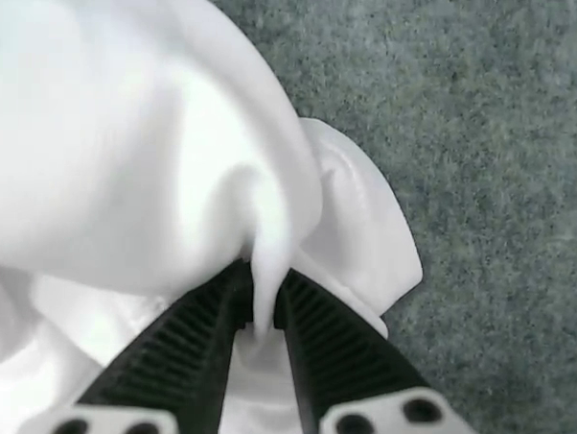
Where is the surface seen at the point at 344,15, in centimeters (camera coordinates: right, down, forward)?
(1.8, -6.6, 14.4)

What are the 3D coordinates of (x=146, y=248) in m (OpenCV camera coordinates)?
(-0.041, 0.009, 0.127)

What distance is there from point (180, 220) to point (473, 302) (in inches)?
4.08

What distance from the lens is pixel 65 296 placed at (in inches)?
5.04

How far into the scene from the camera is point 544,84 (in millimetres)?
153

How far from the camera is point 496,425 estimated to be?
156 mm

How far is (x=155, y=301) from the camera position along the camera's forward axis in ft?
0.427

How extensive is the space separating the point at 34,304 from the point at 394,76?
0.133 meters

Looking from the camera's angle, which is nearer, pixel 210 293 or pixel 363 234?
pixel 210 293

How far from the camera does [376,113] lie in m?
0.146

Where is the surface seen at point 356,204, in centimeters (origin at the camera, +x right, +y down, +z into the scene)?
(2.1, -0.4, 13.7)

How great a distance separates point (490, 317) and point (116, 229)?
128 mm

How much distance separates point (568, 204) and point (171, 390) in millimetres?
147

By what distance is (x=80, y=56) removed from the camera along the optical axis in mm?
121

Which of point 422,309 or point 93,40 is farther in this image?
point 422,309

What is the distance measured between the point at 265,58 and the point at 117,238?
0.073m

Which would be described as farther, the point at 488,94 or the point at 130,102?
the point at 488,94

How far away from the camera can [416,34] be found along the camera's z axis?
5.79 inches

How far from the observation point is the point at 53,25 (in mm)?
122

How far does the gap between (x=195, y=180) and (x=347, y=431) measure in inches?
3.08

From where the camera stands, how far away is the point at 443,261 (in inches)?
5.95
